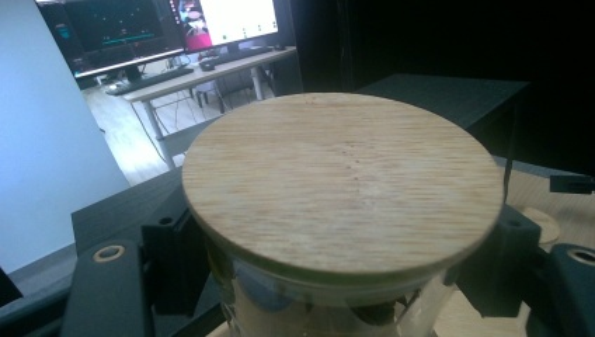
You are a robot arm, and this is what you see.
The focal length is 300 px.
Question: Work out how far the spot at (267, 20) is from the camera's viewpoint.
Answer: Its depth is about 1918 millimetres.

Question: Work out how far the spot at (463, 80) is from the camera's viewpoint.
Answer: Its depth is about 426 millimetres.

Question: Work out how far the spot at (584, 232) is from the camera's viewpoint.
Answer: Its depth is about 432 millimetres.

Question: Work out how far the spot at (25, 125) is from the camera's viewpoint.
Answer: Its depth is about 1332 millimetres.

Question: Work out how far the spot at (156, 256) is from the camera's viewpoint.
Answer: Its depth is about 71 millimetres.

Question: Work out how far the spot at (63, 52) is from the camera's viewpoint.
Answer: Its depth is about 1405 millimetres.

